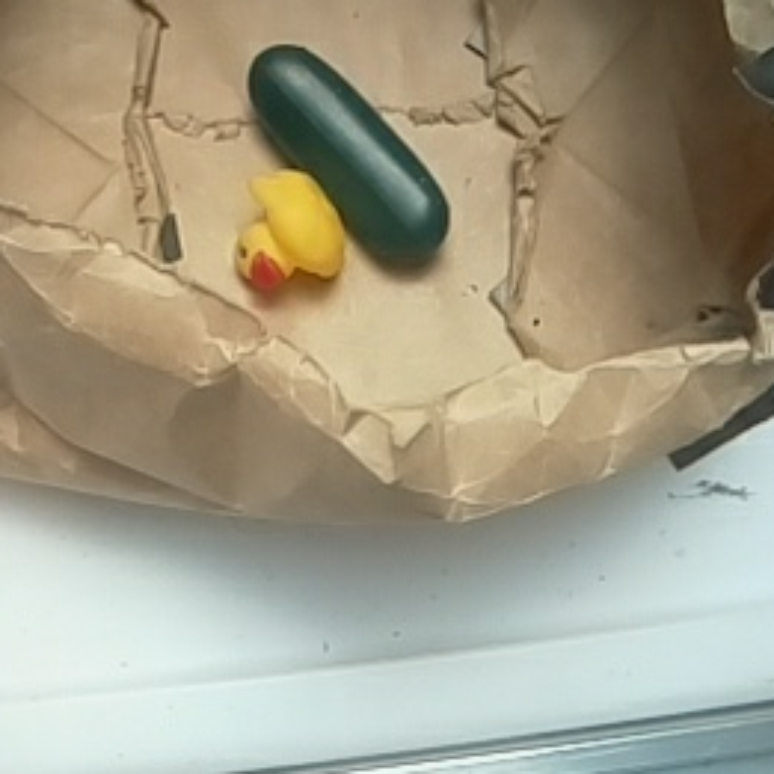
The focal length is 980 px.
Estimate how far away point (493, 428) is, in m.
0.176
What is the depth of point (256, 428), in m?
0.178
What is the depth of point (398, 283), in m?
0.286
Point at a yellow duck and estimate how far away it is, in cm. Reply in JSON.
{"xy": [301, 232], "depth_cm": 27.0}
